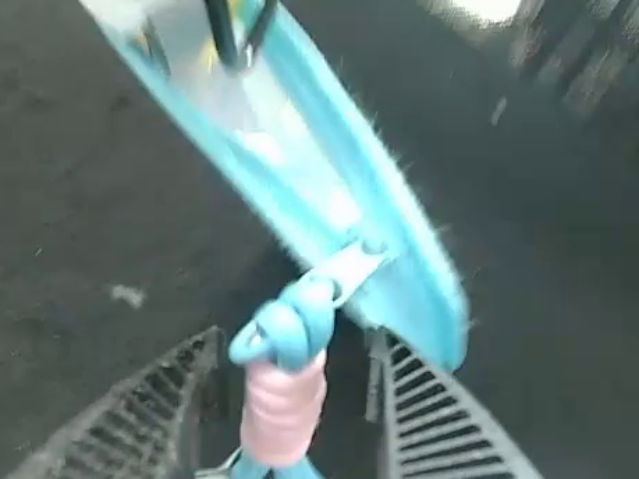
The estimated depth of the spot at pixel (45, 336) from the camera is 27.8 cm.
Between the spot at pixel (14, 178) and the spot at pixel (110, 378), the one more in the foreground is the spot at pixel (110, 378).
The spot at pixel (632, 323) is at a depth of 34.6 cm.
The distance from the camera to the spot at pixel (27, 50) comes out to 36.9 cm.
The spot at pixel (125, 322) has a depth from the camera of 29.0 cm.
As far as I can tell, the spot at pixel (450, 75) is 42.9 cm from the camera.
